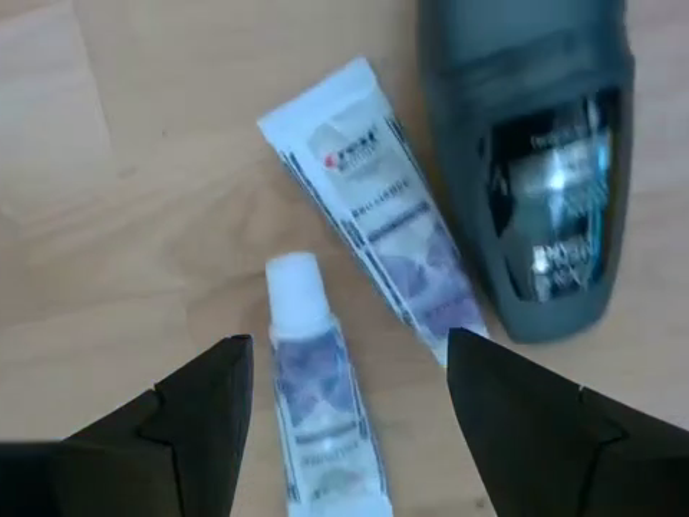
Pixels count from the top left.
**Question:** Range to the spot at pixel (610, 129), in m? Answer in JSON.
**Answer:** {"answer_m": 0.113}

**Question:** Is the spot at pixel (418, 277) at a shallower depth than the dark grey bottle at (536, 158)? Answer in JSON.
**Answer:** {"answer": false}

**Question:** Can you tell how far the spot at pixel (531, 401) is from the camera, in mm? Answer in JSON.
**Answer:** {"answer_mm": 74}

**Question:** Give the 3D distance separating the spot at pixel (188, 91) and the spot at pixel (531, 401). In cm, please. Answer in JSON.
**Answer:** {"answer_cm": 12.5}

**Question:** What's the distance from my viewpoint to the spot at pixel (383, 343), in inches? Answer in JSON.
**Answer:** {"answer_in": 6.1}

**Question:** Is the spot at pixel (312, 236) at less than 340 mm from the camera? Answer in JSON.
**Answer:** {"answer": true}

